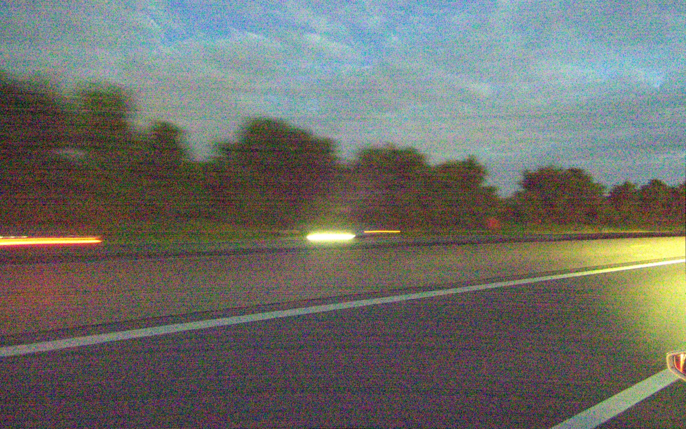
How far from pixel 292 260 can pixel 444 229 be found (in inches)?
1437

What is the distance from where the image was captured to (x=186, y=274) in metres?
5.20

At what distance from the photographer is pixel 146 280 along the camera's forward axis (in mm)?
4884

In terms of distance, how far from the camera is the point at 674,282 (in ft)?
27.2

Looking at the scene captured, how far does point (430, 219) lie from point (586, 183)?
33.2 m

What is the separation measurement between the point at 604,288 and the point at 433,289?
374 centimetres

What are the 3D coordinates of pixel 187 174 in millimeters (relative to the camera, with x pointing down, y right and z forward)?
(-3195, -12460, 27611)

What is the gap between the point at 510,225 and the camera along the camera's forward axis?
47120 millimetres

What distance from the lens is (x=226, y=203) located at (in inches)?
1186

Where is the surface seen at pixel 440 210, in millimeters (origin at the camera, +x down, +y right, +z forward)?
(-731, 10872, 40560)

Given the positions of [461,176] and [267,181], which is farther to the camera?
[461,176]

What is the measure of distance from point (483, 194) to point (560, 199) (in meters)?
18.0

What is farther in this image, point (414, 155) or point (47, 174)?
point (414, 155)

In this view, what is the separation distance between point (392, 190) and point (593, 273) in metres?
28.1

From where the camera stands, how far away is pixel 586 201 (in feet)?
201

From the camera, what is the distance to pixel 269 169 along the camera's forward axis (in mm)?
32274

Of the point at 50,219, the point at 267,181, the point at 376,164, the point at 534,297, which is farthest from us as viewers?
the point at 376,164

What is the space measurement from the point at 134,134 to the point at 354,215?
65.1 ft

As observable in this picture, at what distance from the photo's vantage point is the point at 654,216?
72.8 meters

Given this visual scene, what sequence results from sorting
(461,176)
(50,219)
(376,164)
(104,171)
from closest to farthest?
(50,219) → (104,171) → (376,164) → (461,176)

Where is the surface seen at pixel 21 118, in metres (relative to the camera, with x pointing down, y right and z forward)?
(-5.88, -20.23, 21.96)

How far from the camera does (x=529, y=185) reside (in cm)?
5452

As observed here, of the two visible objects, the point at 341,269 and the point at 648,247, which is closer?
the point at 341,269
